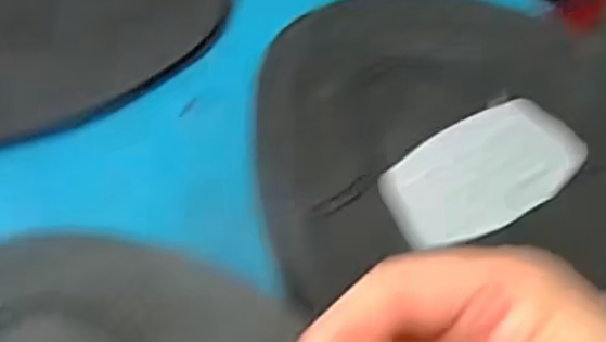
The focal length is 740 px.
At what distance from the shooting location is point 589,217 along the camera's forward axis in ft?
1.11

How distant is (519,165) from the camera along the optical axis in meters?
0.35

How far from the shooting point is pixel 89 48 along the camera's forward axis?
37.8cm

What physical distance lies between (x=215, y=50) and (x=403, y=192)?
0.13 meters

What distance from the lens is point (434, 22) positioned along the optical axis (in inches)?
15.81

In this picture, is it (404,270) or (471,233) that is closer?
(404,270)

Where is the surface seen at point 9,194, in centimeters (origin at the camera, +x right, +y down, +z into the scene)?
(-14.0, 1.1, 34.6)

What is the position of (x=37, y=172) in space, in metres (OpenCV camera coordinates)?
(-0.128, 0.000, 0.352)

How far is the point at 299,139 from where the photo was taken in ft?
1.14

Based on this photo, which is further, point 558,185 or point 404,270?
point 558,185

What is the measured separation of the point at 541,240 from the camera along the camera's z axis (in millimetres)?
330

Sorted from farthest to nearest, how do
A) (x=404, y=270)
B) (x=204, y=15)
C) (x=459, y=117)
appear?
(x=204, y=15) > (x=459, y=117) > (x=404, y=270)

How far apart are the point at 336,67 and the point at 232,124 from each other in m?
0.06

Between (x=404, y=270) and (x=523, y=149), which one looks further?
(x=523, y=149)

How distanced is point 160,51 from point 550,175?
7.92 inches

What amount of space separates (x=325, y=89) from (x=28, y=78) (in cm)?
14.9

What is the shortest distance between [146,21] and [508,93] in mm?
189

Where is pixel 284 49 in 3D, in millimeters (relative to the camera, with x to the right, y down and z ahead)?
(-10, -63, 386)

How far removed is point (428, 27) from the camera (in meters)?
0.40

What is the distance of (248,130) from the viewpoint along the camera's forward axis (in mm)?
366

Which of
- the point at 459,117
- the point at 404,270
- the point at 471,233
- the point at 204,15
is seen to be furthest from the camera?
the point at 204,15

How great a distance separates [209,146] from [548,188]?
0.16 metres

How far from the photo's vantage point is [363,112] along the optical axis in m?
0.36
